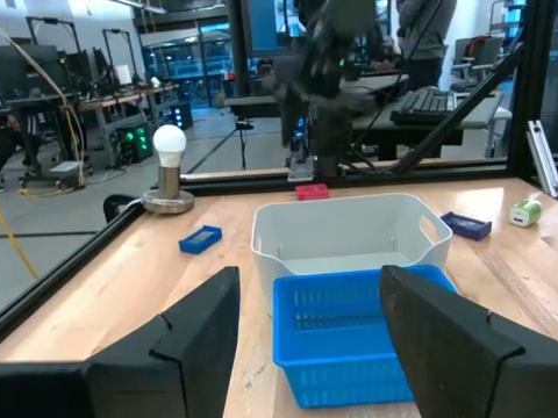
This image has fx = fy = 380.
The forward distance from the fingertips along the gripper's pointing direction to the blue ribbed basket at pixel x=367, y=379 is 10.8cm.
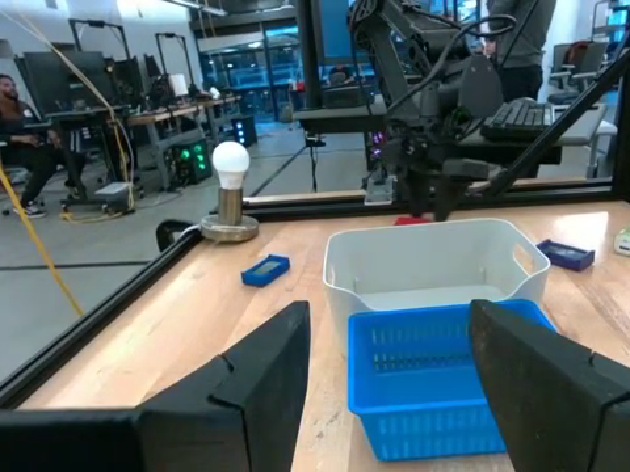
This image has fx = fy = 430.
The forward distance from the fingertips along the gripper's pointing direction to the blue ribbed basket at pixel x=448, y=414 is 10.5cm.
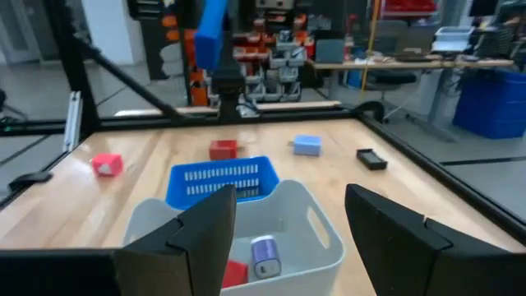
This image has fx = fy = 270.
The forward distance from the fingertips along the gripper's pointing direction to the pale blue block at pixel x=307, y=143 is 41.9cm.
